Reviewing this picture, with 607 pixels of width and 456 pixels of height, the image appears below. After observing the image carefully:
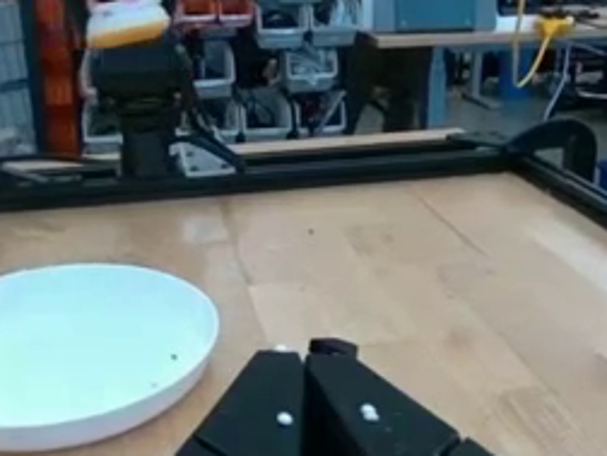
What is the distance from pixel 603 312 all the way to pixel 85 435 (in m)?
0.34

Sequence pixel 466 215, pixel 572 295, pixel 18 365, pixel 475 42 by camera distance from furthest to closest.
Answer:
pixel 475 42 > pixel 466 215 > pixel 572 295 > pixel 18 365

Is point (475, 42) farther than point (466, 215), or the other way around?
point (475, 42)

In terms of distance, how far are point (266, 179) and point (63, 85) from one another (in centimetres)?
189.5

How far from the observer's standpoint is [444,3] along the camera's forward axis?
2357 millimetres

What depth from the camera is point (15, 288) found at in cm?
51.5

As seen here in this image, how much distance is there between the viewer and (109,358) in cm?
45.8

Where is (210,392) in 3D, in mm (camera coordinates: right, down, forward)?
(-53, 92, 433)

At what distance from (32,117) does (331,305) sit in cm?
220.8

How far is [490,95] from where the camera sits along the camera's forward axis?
3.49 m

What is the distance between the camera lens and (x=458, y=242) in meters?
0.64

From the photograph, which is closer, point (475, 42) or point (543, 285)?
point (543, 285)

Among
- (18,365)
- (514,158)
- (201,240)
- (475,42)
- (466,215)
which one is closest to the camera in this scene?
(18,365)

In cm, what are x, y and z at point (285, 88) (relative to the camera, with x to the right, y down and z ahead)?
(-6.0, -41.5, 233.1)

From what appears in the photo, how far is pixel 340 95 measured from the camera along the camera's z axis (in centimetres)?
240.0

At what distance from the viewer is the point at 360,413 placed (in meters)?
0.08

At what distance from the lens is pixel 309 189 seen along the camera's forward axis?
2.517 feet

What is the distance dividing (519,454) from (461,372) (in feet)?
0.24

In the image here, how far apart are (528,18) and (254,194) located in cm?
194.1

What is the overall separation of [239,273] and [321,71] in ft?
5.93

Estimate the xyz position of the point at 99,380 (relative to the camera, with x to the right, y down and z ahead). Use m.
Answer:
(-0.117, 0.087, 0.435)

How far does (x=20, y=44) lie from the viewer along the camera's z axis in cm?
251.8

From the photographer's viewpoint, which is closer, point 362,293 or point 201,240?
point 362,293
